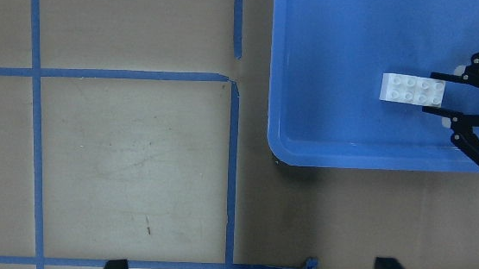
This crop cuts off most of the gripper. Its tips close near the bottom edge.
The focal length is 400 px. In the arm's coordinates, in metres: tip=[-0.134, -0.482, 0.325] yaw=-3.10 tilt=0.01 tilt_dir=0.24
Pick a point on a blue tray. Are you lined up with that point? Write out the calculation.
Blue tray: pixel (372, 2)
Where the gripper would land: (235, 137)
Error right in the picture: about 0.162 m
Error up in the picture: about 0.159 m
Picture right, in the arm's axes = (cos(yaw), sin(yaw)) = (cos(-3.10), sin(-3.10)) = (-0.999, -0.042)
Picture up, in the arm's axes = (-sin(yaw), cos(yaw)) = (0.042, -0.999)
Move = error right * picture right + error up * picture up = 0.162 * (-0.999, -0.042) + 0.159 * (0.042, -0.999) = (-0.155, -0.166) m
New position = tip + move = (-0.134, -0.482) + (-0.155, -0.166) = (-0.289, -0.648) m
Length of the move = sqrt((-0.155)^2 + (-0.166)^2) = 0.227 m
Lined up (within 0.02 m)? 0.227 >= 0.02, so no
